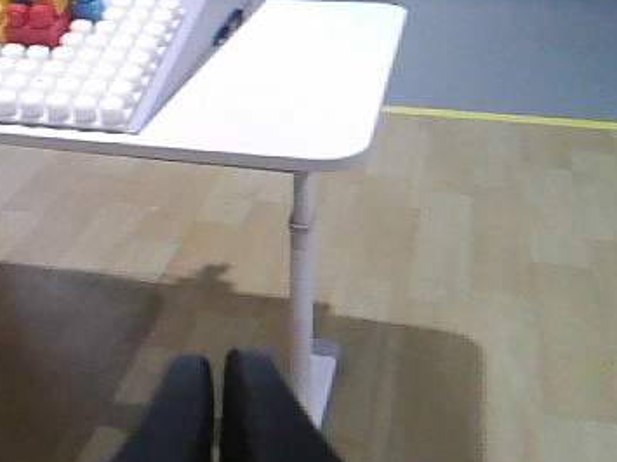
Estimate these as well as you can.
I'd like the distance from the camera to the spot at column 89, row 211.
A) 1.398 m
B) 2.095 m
B
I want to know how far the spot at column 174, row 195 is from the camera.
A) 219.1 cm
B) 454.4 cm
A
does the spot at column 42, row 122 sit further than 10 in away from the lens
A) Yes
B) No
A
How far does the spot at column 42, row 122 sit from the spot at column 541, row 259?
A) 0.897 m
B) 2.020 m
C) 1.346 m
C
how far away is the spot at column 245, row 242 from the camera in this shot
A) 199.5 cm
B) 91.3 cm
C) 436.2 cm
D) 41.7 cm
A
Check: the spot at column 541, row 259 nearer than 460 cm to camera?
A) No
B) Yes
B
